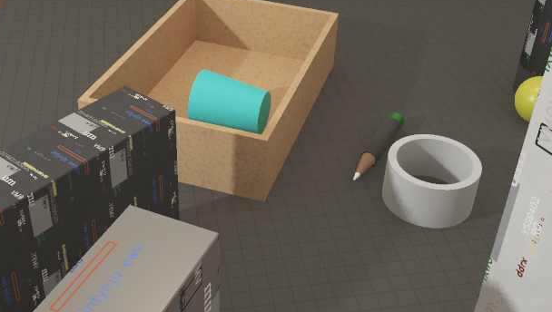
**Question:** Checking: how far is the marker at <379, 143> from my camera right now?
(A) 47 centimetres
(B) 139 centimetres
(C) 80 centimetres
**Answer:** (C) 80 centimetres

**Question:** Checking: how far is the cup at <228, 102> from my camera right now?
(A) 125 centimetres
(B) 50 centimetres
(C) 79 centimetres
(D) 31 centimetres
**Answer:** (C) 79 centimetres

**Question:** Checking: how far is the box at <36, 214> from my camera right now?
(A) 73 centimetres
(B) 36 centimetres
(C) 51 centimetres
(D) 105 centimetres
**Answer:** (C) 51 centimetres

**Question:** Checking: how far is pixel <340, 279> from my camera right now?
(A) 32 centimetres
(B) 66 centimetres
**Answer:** (B) 66 centimetres

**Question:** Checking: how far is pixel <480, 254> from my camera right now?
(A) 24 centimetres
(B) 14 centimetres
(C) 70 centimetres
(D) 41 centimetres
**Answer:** (C) 70 centimetres

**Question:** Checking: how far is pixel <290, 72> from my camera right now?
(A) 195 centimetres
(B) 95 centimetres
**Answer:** (B) 95 centimetres

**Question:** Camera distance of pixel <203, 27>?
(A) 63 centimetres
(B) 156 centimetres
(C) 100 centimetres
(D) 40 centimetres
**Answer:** (C) 100 centimetres

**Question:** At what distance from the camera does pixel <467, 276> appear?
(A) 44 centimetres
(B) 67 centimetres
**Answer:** (B) 67 centimetres

